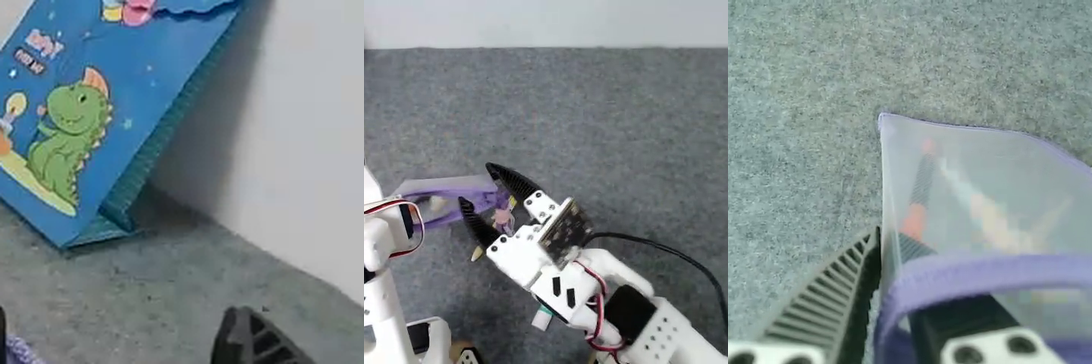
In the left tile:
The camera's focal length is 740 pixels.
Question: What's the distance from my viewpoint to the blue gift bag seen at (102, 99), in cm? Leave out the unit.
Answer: 55.6

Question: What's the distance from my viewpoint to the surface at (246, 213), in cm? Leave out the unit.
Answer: 59.3

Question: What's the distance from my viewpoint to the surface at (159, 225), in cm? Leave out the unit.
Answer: 59.6

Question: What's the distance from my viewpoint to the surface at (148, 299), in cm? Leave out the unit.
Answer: 50.4

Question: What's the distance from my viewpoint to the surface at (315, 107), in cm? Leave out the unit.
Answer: 53.6

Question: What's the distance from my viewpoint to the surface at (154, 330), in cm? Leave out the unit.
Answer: 47.6

